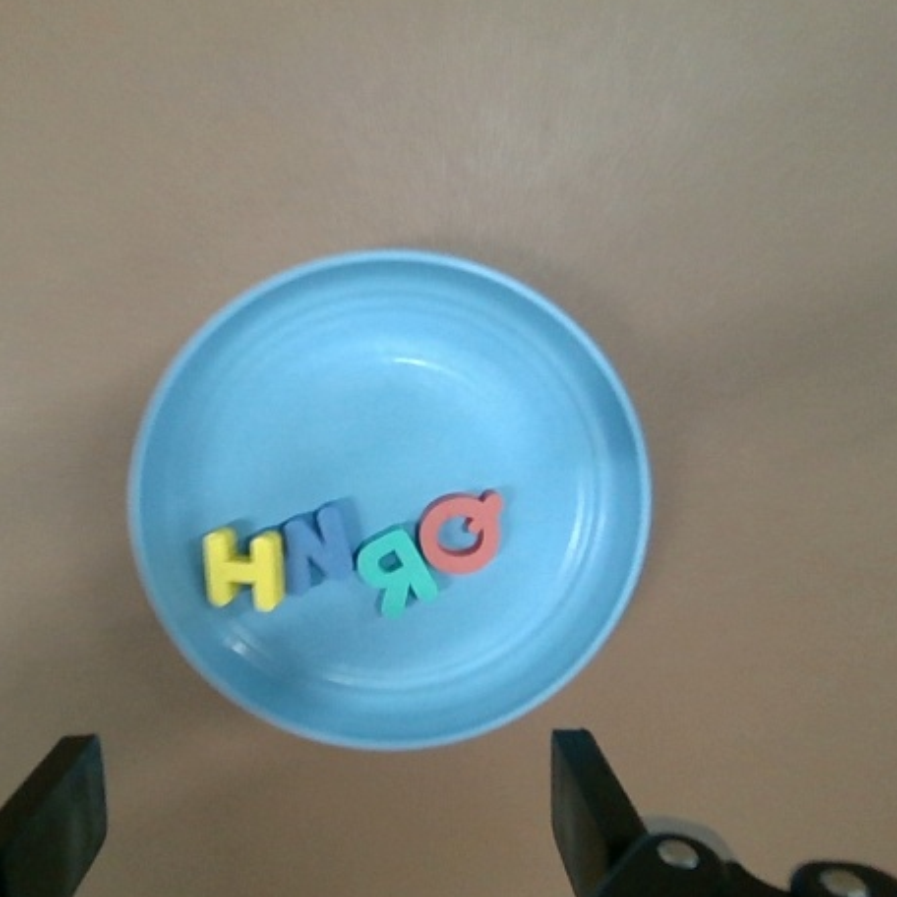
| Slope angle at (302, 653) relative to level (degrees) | 13° |
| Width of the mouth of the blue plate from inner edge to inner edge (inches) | 7.6 inches |
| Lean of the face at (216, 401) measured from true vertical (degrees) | 67° |
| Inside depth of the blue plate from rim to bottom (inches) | 0.8 inches |
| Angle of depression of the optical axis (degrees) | 77° |
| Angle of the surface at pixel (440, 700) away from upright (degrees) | 62° |
